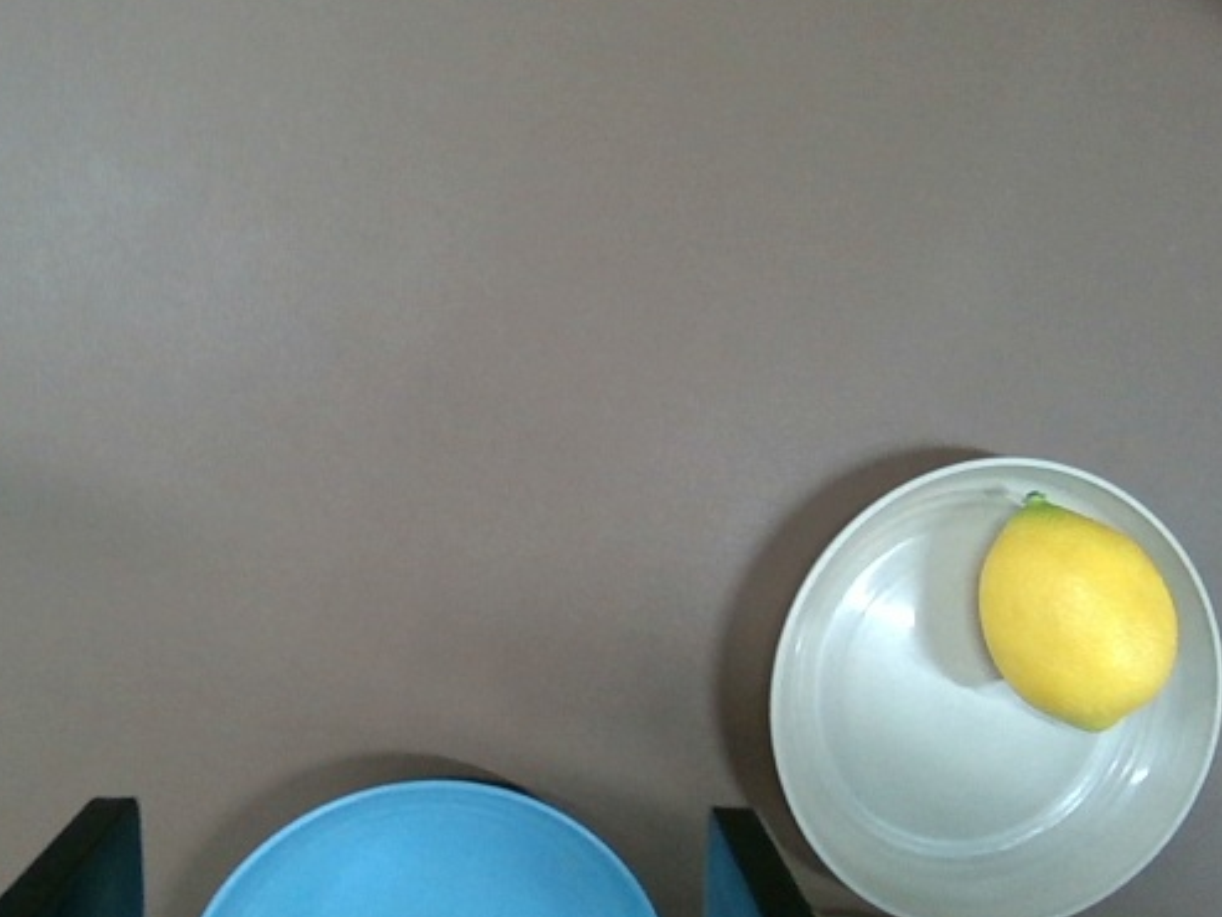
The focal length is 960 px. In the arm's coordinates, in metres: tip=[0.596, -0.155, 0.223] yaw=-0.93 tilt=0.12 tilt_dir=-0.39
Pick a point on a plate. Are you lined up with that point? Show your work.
Plate: at (960, 806)
Where the gripper would land: (403, 630)
Gap right in the picture ≈ 0.236 m
Gap up in the picture ≈ -0.084 m
Picture right, in the arm's axes = (cos(yaw), sin(yaw)) = (cos(-0.93), sin(-0.93)) = (0.598, -0.802)
Picture up, in the arm's axes = (-sin(yaw), cos(yaw)) = (0.802, 0.598)
Move = gap right × picture right + gap up × picture up = 0.236 × (0.598, -0.802) + (-0.084) × (0.802, 0.598) = (0.074, -0.240) m
New position = tip + move = (0.596, -0.155) + (0.074, -0.240) = (0.670, -0.395) m
Distance to move = √(0.074² + (-0.240)²) = 0.251 m
Lined up (within 0.02 m)? 0.251 ≥ 0.02, so no
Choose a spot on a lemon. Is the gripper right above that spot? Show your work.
Lemon: at (1076, 603)
Where the gripper would land: (403, 630)
Gap right in the picture ≈ 0.260 m
Gap up in the picture ≈ 0.009 m
Picture right, in the arm's axes = (cos(yaw), sin(yaw)) = (cos(-0.93), sin(-0.93)) = (0.598, -0.802)
Picture up, in the arm's axes = (-sin(yaw), cos(yaw)) = (0.802, 0.598)
Move = gap right × picture right + gap up × picture up = 0.260 × (0.598, -0.802) + 0.009 × (0.802, 0.598) = (0.163, -0.203) m
New position = tip + move = (0.596, -0.155) + (0.163, -0.203) = (0.759, -0.358) m
Distance to move = √(0.163² + (-0.203)²) = 0.260 m
Lined up (within 0.02 m)? 0.260 ≥ 0.02, so no
